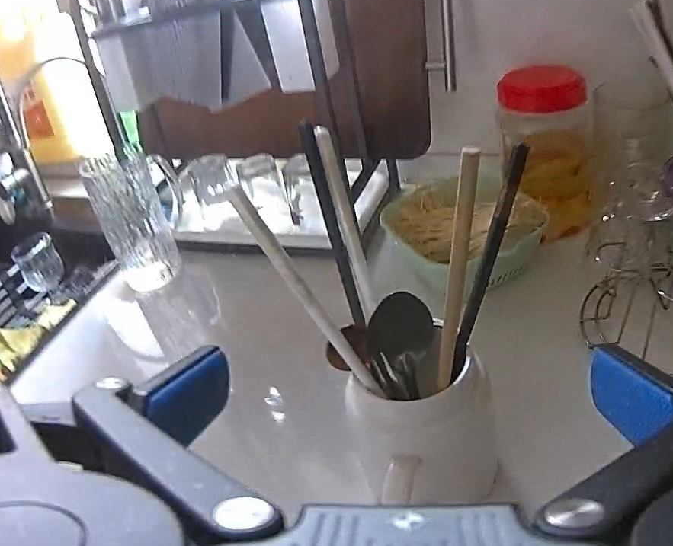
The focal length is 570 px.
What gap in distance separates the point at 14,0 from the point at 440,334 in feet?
3.840

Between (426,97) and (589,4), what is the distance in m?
0.205

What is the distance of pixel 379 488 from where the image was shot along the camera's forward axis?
12.84 inches

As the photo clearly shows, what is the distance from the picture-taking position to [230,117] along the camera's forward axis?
2.137 feet

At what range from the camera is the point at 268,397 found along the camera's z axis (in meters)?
0.476

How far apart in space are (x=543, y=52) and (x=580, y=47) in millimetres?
41

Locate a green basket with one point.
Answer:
(510,263)

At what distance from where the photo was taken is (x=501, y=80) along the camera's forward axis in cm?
53.6

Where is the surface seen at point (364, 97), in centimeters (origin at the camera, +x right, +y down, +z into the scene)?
(2.8, -19.0, 58.6)

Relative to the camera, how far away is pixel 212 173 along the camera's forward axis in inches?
27.68

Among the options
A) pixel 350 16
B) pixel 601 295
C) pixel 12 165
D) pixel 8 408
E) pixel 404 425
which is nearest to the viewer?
pixel 8 408

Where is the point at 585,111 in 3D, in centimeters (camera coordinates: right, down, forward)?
(24.5, -15.9, 50.1)

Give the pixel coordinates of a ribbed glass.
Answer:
(131,224)

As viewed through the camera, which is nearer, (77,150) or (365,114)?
(365,114)

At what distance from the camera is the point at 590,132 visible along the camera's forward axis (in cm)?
51.3

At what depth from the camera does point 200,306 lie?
604 mm

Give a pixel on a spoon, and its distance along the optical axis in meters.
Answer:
(399, 327), 0.294 meters

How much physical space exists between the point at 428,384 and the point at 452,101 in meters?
0.426

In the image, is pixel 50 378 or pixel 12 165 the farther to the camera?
pixel 12 165

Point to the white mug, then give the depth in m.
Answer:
(424, 434), 0.287 m

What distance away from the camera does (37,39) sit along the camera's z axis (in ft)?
2.757
